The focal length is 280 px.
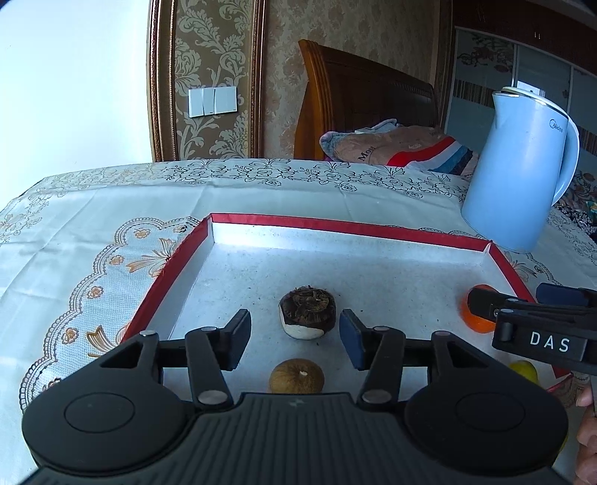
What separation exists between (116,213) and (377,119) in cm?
143.3

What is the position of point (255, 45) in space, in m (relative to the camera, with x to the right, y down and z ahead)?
(-0.134, -0.689, 0.761)

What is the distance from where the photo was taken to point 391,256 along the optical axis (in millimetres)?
279

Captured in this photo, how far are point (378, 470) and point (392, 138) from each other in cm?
133.4

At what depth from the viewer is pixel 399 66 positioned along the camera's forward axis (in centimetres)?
158.1

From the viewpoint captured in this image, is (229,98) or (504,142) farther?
(229,98)

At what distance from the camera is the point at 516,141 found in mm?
272

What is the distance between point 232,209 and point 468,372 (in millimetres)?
329

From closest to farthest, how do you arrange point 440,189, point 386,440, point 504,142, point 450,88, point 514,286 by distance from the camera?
1. point 386,440
2. point 514,286
3. point 504,142
4. point 440,189
5. point 450,88

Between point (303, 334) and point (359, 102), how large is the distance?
4.394 ft

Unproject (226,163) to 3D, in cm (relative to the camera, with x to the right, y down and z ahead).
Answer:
(-13.1, -16.2, 50.8)

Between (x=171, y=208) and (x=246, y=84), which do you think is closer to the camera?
(x=171, y=208)

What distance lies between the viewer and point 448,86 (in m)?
2.508

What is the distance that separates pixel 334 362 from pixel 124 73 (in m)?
0.824

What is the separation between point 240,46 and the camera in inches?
28.67

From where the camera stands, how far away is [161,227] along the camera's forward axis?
30.9 cm

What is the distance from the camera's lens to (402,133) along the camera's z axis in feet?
4.275

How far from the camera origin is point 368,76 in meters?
1.247

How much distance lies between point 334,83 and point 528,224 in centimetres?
101.9

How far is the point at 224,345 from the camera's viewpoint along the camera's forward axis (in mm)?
100

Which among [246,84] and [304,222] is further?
[246,84]

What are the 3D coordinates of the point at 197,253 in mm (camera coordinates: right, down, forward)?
(-90, 5, 249)

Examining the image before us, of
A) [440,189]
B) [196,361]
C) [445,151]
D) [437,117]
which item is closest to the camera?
[196,361]
